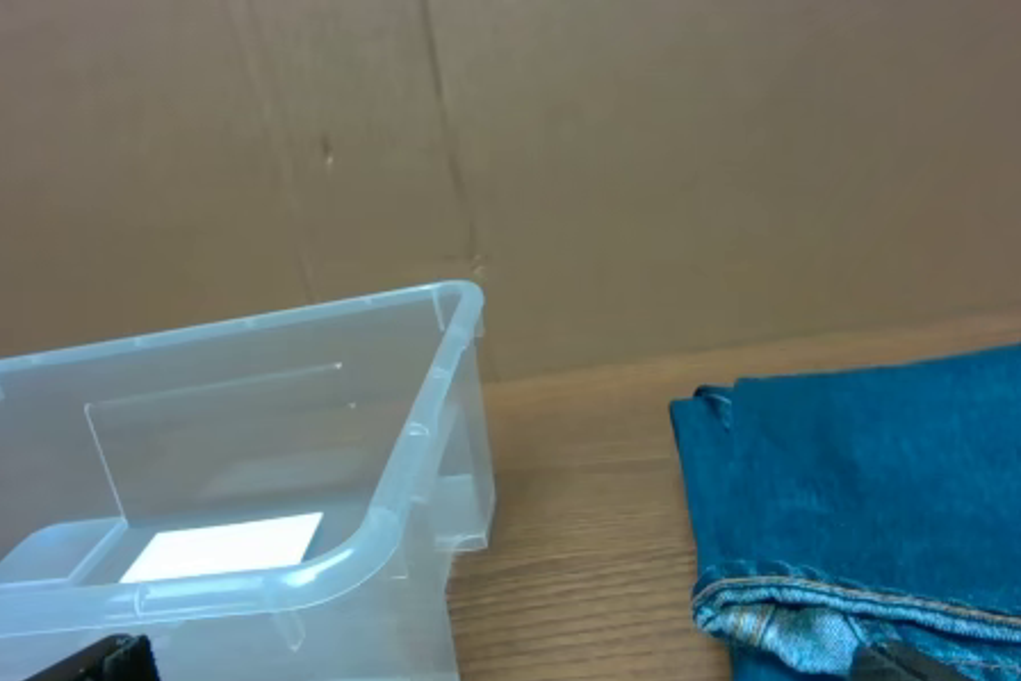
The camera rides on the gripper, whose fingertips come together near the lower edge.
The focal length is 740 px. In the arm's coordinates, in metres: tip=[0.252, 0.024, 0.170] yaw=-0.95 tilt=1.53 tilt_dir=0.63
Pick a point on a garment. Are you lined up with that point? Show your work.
Garment: at (965, 504)
Spot straight below the gripper: below the picture
Offset right in the picture ~ 0.171 m
Offset up in the picture ~ 0.193 m
Picture right, in the arm's axes = (cos(yaw), sin(yaw)) = (cos(-0.95), sin(-0.95)) = (0.582, -0.813)
Picture up, in the arm's axes = (-sin(yaw), cos(yaw)) = (0.813, 0.582)
Move = offset right * picture right + offset up * picture up = 0.171 * (0.582, -0.813) + 0.193 * (0.813, 0.582) = (0.256, -0.027) m
Target = tip + move = (0.252, 0.024) + (0.256, -0.027) = (0.508, -0.003) m
Distance to move = sqrt(0.256**2 + (-0.027)**2) = 0.257 m
Lined up (within 0.02 m)? 0.257 >= 0.02, so no
